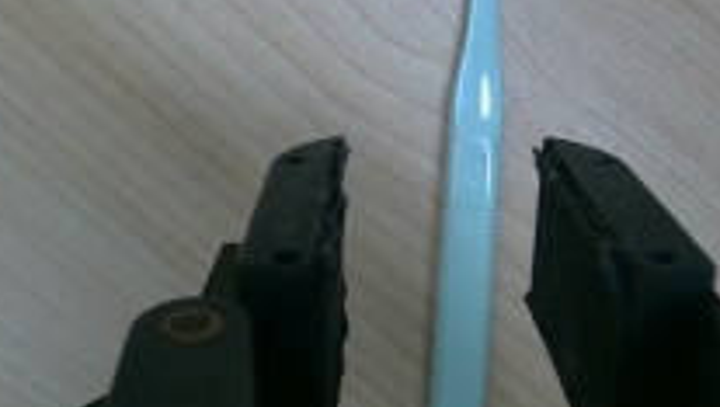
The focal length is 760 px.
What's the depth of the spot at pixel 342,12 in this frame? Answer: About 6.8 inches.
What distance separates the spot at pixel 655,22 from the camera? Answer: About 6.9 inches.
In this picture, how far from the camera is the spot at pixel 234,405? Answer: About 2.4 inches.
